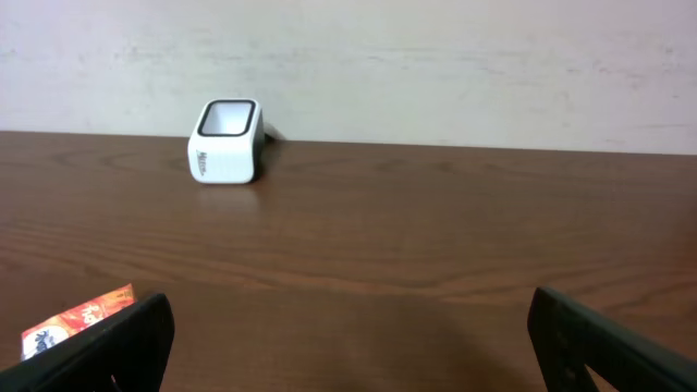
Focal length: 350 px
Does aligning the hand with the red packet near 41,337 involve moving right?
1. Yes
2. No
2
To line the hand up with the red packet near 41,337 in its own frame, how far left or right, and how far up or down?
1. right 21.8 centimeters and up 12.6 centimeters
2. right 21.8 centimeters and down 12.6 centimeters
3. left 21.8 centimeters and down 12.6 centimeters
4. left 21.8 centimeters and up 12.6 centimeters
3
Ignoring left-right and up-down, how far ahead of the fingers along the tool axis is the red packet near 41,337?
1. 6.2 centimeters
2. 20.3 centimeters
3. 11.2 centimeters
3
